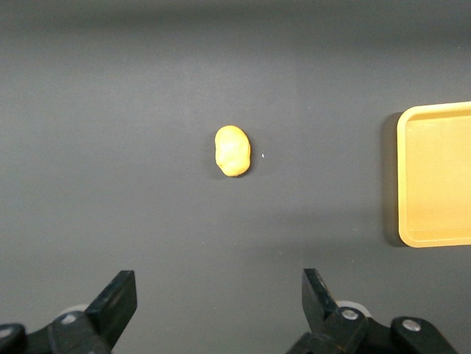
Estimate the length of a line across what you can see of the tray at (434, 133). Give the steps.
True size ≈ 26.1 cm
Edges: (434, 105), (434, 245)
Size in pixels = 245 - 105 = 140 px
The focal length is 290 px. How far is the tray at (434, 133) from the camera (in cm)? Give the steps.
Distance from the camera = focal length · true size / size in pixels = 290 · 26.1 / 140 = 54.1 cm
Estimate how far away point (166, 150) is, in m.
0.57
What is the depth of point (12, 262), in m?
0.62
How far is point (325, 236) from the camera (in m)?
0.57
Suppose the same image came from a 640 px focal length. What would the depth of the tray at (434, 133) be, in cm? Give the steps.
Distance from the camera = focal length · true size / size in pixels = 640 · 26.1 / 140 = 119.3 cm
